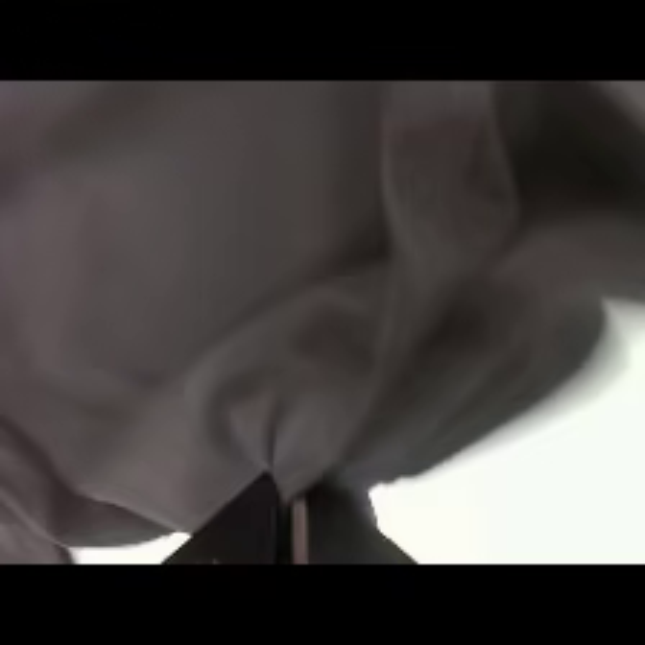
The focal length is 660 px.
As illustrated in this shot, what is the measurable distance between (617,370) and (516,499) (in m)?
0.058

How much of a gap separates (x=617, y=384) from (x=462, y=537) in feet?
0.276

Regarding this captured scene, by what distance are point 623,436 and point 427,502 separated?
0.077 meters

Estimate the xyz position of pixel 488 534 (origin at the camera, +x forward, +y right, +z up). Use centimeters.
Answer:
(23.3, 7.3, -6.2)

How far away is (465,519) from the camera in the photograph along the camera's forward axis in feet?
0.781

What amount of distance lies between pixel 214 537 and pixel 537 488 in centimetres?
12.2

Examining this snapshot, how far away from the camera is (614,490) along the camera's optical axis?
19.9 cm

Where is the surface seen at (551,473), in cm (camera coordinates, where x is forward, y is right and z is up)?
(21.0, 8.6, -3.7)

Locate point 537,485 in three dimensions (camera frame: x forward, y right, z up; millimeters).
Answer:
(215, 83, -41)

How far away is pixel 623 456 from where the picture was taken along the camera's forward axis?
7.61 inches

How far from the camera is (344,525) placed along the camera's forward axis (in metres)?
0.150

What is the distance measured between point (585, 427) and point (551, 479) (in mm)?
23

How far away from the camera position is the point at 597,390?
0.193m

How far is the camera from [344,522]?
151 mm

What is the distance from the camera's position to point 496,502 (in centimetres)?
22.7

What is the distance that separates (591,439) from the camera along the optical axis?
0.649 ft

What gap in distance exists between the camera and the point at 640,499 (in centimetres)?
19.5
